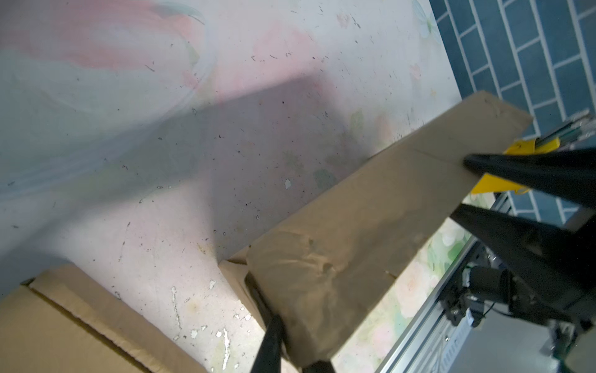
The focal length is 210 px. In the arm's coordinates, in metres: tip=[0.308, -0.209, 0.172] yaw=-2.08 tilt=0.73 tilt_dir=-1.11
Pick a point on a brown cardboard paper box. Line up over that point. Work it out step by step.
Brown cardboard paper box: pixel (67, 328)
Spot straight below the gripper: (287, 325)
Offset right in the image: about -0.111 m
Offset up in the image: about -0.021 m
Image right, in the arm's axes = (cos(yaw), sin(yaw)) = (cos(-2.08), sin(-2.08)) = (-0.487, -0.873)
Image up, in the arm's axes = (-sin(yaw), cos(yaw)) = (0.873, -0.487)
Move = offset right * image right + offset up * image up = -0.111 * (-0.487, -0.873) + (-0.021) * (0.873, -0.487) = (0.036, 0.107) m
New position = tip + move = (0.308, -0.209) + (0.036, 0.107) = (0.344, -0.102) m
Distance to move = sqrt(0.036^2 + 0.107^2) = 0.113 m
Lined up to begin with (within 0.02 m)? 0.113 >= 0.02, so no
